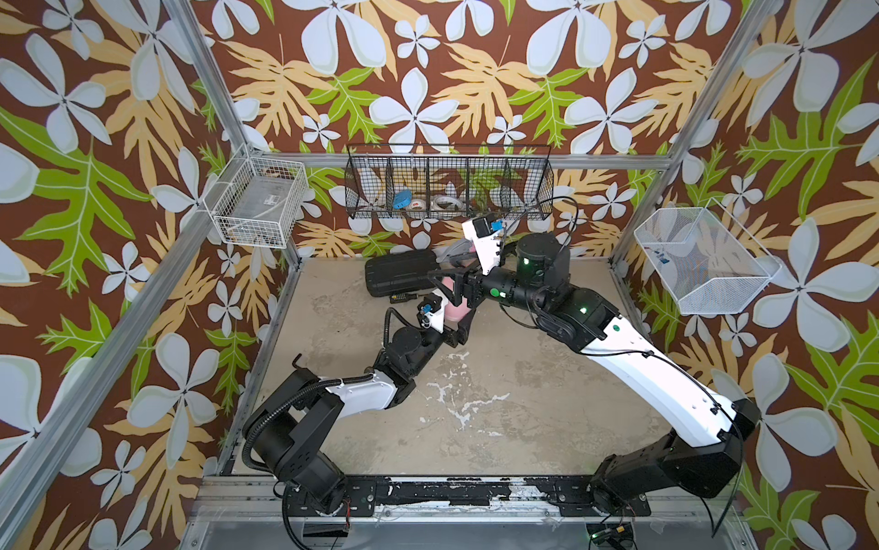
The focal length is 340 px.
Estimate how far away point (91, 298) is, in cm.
52.0
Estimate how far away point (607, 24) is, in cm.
72.5
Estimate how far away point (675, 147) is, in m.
0.930
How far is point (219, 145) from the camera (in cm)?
84.2
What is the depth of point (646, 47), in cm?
75.9
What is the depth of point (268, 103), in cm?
85.2
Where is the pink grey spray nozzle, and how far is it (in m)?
(459, 253), 0.650 m
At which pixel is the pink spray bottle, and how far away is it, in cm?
(453, 313), 75.1 cm
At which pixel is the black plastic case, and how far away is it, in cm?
(399, 272), 111.6 cm
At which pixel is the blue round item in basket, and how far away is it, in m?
(401, 199), 0.970 m
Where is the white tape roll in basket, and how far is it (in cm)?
(444, 202), 100.7 cm
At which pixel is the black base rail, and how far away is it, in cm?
(360, 498), 75.2 cm
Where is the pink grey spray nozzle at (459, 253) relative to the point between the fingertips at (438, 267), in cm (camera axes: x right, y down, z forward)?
4.1, -3.1, 3.1
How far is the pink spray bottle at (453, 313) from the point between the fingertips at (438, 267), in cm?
16.3
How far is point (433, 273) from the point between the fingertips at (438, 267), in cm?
4.5
